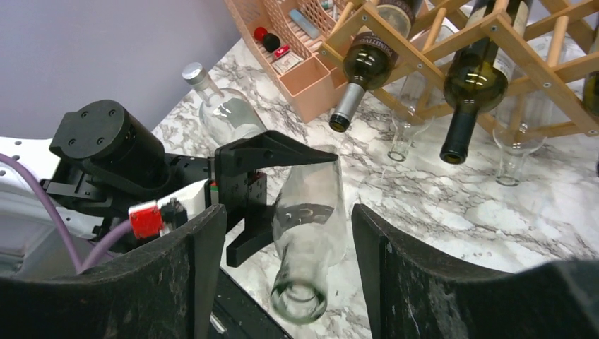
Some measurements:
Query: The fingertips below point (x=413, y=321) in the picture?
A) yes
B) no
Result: B
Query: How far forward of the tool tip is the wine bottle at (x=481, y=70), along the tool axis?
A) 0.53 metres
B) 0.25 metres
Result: B
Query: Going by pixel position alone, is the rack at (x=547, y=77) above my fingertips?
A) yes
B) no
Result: A
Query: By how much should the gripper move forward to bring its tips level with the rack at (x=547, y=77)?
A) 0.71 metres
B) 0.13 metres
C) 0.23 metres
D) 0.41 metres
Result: C
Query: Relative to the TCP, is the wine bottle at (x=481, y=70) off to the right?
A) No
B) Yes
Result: B
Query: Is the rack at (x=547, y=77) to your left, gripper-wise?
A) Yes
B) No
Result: B
